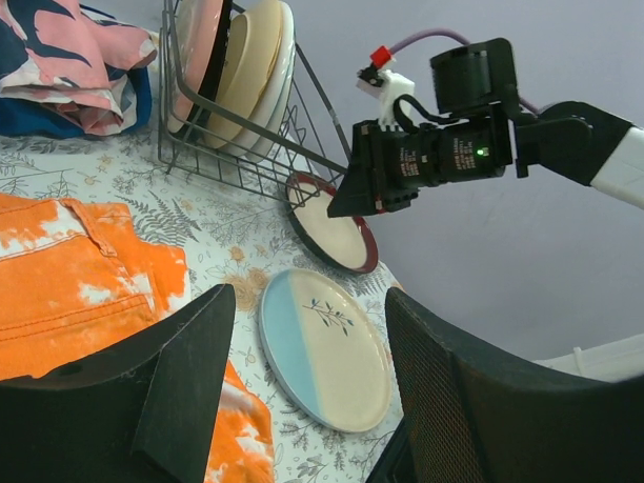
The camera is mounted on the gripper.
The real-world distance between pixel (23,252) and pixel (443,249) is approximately 0.64 m.
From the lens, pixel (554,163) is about 0.35 m away.
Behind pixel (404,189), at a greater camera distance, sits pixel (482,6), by 0.21 m.
